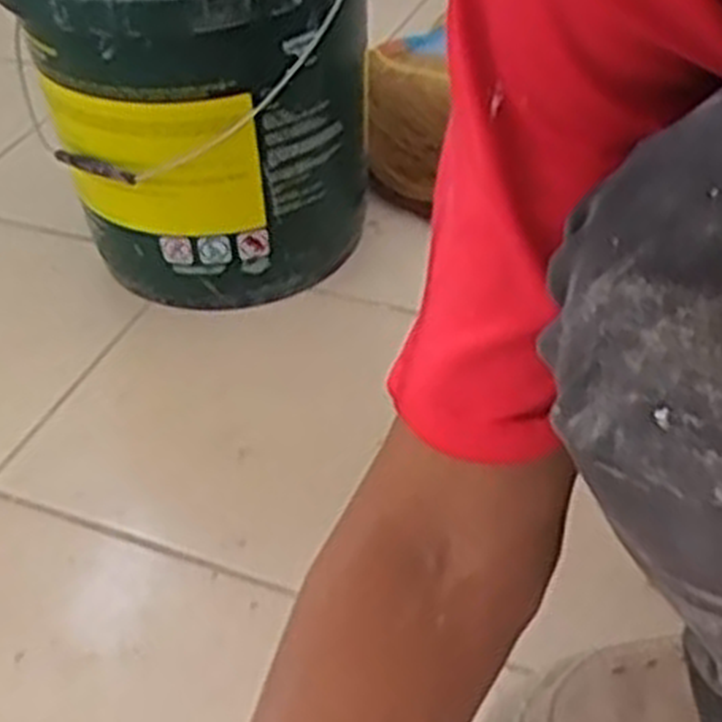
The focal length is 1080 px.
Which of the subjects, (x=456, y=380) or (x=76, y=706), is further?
(x=76, y=706)

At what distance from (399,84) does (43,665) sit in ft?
2.332

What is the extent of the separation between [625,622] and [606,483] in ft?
1.624

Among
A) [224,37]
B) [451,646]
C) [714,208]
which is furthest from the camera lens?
[224,37]

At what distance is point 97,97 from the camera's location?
811 mm

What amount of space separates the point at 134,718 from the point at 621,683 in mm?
294

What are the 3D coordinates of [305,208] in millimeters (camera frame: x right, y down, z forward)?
(-47, -128, 905)

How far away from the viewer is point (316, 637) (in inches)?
16.10

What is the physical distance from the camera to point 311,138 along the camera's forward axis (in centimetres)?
86.9

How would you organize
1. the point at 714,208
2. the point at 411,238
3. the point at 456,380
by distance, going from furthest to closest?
1. the point at 411,238
2. the point at 456,380
3. the point at 714,208

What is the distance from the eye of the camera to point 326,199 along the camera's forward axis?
0.926 meters

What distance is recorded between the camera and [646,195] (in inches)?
9.02

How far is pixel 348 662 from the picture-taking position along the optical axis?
0.408 meters

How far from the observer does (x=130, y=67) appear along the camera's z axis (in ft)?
2.554

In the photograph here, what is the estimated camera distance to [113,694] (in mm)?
682

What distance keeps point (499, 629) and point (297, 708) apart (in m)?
0.082

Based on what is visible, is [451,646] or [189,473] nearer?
[451,646]

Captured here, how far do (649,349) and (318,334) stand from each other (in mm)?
694

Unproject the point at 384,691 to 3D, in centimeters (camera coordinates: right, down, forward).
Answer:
(0.9, 12.5, 41.1)

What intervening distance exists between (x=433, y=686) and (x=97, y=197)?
59.7 centimetres

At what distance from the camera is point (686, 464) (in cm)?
22.9

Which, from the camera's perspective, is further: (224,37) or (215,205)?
(215,205)

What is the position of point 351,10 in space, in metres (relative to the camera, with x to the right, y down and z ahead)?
(-0.007, -0.269, 0.825)
